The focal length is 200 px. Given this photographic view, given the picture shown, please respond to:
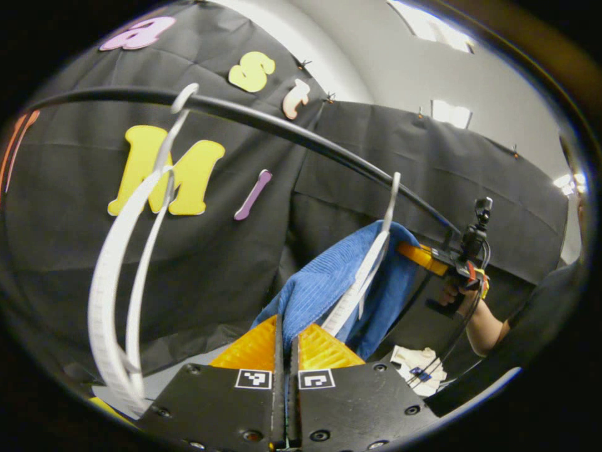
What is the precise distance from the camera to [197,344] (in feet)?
3.035

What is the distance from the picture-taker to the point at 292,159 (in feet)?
3.105

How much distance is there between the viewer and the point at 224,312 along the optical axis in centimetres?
101.3

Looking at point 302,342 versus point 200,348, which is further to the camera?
point 200,348

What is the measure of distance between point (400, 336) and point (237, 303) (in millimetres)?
978

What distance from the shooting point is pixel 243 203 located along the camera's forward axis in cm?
81.3

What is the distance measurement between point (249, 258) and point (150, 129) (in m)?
0.808

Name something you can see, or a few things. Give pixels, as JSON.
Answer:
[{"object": "empty white hanger", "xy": [129, 263]}]

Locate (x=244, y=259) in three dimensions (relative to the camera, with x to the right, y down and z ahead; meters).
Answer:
(-0.281, 0.192, 0.966)

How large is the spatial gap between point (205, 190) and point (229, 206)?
0.468 feet

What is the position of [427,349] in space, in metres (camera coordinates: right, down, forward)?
(0.772, 0.812, 0.780)

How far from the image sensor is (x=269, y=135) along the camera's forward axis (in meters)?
0.761

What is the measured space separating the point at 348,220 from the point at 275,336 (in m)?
0.910

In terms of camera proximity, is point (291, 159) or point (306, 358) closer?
point (306, 358)

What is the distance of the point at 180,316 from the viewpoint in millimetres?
740

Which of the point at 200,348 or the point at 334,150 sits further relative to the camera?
the point at 200,348

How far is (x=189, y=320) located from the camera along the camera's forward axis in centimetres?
80.6

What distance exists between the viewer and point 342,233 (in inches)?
38.89
